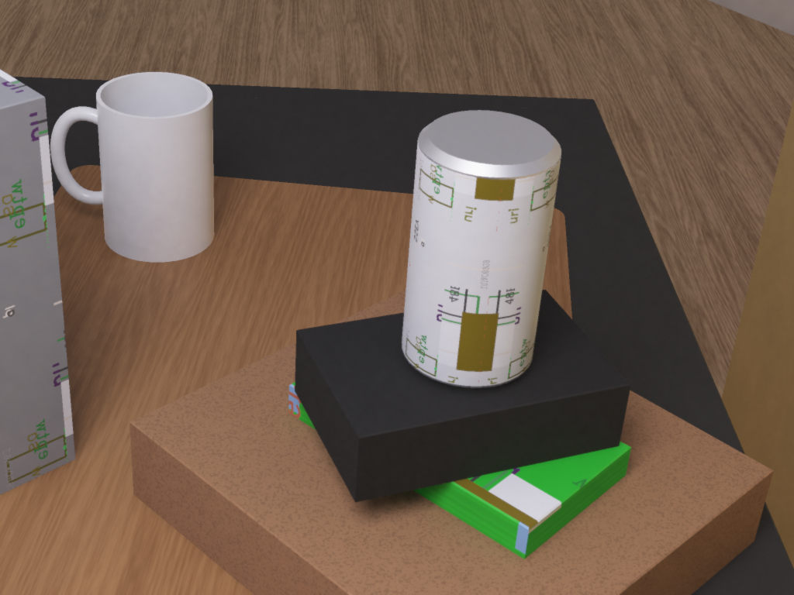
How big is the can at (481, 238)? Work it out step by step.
Actual size: about 13.3 cm
Edges: (469, 389), (492, 111)
Size in pixels = sqrt((492 - 469)^2 + (389 - 111)^2) = 279 px
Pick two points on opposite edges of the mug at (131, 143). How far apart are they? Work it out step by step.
Actual size: about 13.2 cm
Edges: (131, 74), (133, 259)
Size in pixels = sqrt((133 - 131)^2 + (259 - 74)^2) = 185 px
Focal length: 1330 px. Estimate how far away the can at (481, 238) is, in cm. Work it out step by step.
Distance from the camera = focal length * actual size / size in pixels = 1330 * 13.3 / 279 = 63.4 cm
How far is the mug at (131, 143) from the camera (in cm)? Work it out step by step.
Distance from the camera = focal length * actual size / size in pixels = 1330 * 13.2 / 185 = 94.9 cm
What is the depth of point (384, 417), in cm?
62.5
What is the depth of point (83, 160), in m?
1.073
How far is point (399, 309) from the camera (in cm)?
81.8
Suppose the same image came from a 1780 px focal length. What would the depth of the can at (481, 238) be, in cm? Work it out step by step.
Distance from the camera = focal length * actual size / size in pixels = 1780 * 13.3 / 279 = 84.9 cm
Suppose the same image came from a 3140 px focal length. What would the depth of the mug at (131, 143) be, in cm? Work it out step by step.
Distance from the camera = focal length * actual size / size in pixels = 3140 * 13.2 / 185 = 224.0 cm
